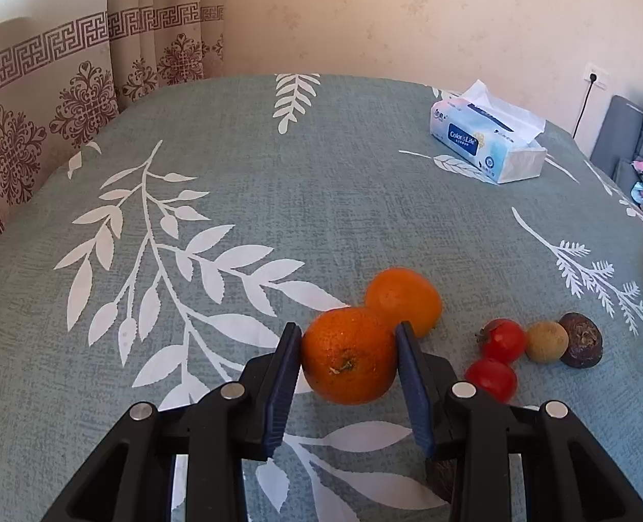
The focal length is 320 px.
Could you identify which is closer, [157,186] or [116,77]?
[157,186]

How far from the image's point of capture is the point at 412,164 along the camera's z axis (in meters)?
0.293

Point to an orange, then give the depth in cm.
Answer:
[349,355], 10.4 cm

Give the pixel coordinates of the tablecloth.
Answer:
(229,168)

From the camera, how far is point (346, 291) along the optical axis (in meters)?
0.188

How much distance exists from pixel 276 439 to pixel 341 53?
1.077 m

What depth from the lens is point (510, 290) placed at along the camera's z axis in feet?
0.632

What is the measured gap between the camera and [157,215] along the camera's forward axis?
21.9cm

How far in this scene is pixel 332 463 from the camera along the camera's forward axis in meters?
0.119

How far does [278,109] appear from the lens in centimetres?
36.0

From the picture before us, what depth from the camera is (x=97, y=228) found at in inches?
7.84

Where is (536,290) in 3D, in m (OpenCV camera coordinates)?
(0.156, 0.023, 0.192)

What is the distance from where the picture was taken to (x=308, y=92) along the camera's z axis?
38.4 cm

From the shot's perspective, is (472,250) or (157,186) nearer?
(472,250)

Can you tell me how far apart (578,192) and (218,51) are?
996 millimetres

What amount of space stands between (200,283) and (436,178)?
0.741 feet

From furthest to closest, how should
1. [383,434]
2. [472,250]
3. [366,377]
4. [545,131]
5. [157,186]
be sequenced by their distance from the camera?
[545,131]
[157,186]
[472,250]
[383,434]
[366,377]

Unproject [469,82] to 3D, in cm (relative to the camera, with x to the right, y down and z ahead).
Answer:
(53.0, -65.4, 92.3)

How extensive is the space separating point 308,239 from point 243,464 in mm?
146
